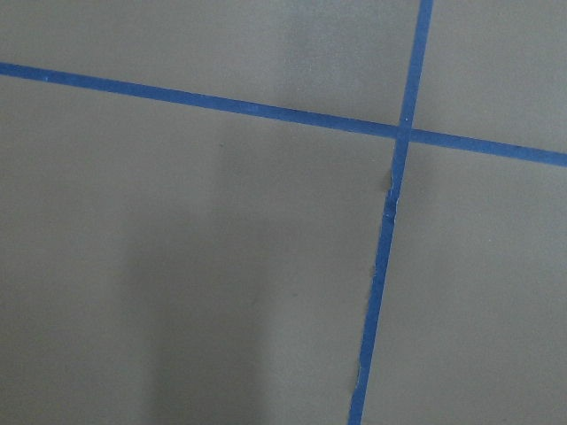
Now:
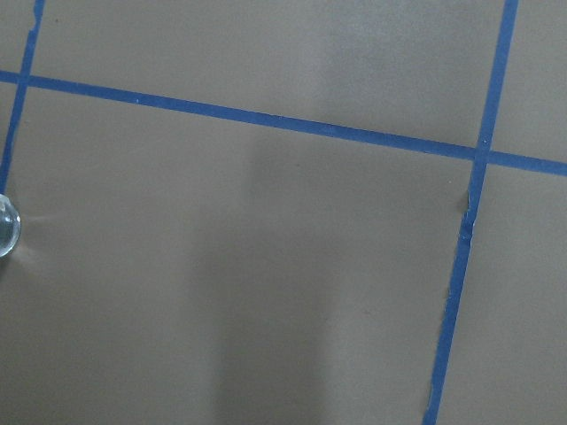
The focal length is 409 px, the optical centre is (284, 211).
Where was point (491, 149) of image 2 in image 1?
[412, 127]
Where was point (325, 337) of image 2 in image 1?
[253, 322]
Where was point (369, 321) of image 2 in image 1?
[297, 303]
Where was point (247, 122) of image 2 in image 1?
[167, 101]
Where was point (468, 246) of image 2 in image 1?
[392, 224]
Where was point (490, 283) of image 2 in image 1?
[413, 260]
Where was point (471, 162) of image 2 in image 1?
[394, 140]
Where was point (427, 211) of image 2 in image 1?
[352, 190]
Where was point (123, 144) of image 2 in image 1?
[32, 125]
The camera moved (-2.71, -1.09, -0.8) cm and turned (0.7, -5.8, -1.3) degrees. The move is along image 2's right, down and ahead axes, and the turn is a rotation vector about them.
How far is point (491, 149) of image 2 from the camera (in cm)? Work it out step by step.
Same point in image 1: (412, 127)
Lens distortion: small
With the camera's turn undone = (412, 127) rotated by (-0.7, 5.8, 1.3) degrees = (461, 133)
Shift in x = 461 - 491 = -30 px
Pixels from centre = 461 - 284 = 177 px
Depth = (focal length × move right - pixels from centre × move ahead) / shift = (409 × (-2.71) - 177 × (-0.8)) / (-30) = (-1108.39 - (-141.6)) / (-30) = -966.79 / (-30) = 32.2 cm
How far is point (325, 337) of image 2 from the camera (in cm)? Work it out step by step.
Same point in image 1: (253, 322)
Lens distortion: small
With the camera's turn undone = (253, 322) rotated by (-0.7, 5.8, 1.3) degrees = (292, 327)
Shift in x = 292 - 325 = -33 px
Pixels from centre = 292 - 284 = 8 px
Depth = (focal length × move right - pixels from centre × move ahead) / shift = (409 × (-2.71) - 8 × (-0.8)) / (-33) = (-1108.39 - (-6.4)) / (-33) = -1101.99 / (-33) = 33.4 cm
